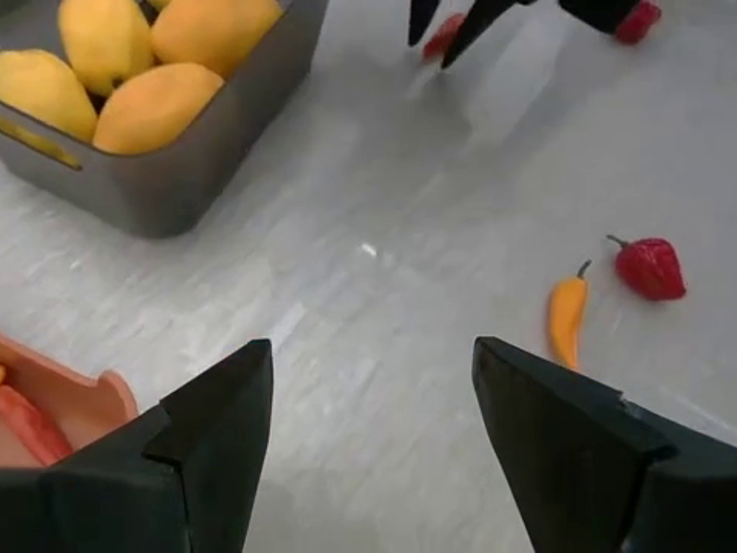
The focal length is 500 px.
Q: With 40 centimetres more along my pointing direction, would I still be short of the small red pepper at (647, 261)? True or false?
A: False.
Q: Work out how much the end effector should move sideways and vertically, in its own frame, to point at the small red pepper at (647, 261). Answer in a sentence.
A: It's 16.7 centimetres right and 2.7 centimetres down.
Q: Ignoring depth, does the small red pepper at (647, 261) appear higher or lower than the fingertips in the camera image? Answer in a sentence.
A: The small red pepper at (647, 261) is higher in the camera image.
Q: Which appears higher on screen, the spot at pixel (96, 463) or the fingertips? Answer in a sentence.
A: In the image, the fingertips appear higher than the spot at pixel (96, 463).
